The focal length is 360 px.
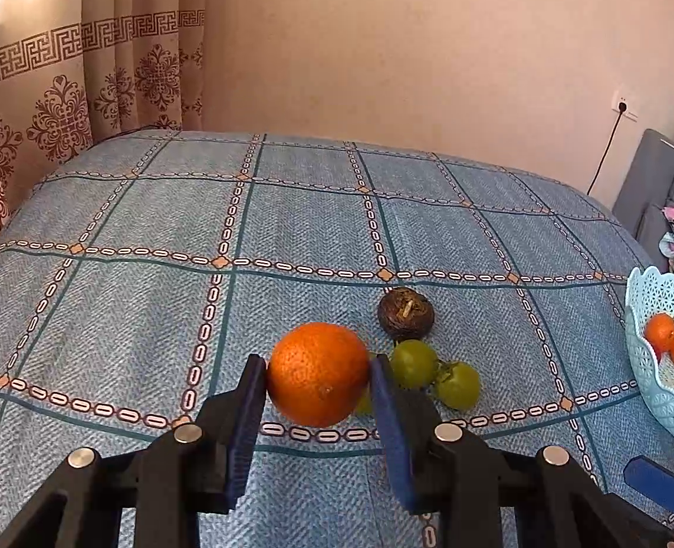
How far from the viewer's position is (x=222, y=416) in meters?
0.082

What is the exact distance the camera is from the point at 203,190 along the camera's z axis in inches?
12.70

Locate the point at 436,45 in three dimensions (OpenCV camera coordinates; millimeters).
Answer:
(308, -684, 910)

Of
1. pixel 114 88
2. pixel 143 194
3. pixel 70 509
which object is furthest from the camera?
pixel 114 88

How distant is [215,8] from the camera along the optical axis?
0.799m

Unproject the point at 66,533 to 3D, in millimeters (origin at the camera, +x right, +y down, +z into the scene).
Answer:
(-48, 48, 39)

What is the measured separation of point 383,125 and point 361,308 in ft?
3.192

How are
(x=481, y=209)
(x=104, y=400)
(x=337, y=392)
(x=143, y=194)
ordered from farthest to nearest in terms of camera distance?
(x=481, y=209) > (x=143, y=194) > (x=104, y=400) > (x=337, y=392)

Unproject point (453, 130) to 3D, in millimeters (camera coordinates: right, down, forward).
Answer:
(390, -473, 1092)

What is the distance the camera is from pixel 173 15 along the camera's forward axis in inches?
20.81

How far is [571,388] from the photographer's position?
0.730 feet

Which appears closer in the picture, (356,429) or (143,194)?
(356,429)

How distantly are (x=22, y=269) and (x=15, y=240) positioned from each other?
1.78 inches

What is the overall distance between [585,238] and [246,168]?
41.3 centimetres

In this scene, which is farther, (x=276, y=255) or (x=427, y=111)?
(x=427, y=111)

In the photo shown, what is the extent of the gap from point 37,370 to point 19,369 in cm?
1.4

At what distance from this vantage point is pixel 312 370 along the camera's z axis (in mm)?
111

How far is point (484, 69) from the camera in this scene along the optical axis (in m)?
0.956

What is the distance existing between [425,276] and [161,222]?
0.732 feet

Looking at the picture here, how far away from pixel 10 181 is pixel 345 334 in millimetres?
544

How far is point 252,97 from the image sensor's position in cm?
99.8

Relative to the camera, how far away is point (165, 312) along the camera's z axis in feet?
0.707

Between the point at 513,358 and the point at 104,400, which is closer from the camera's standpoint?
the point at 104,400
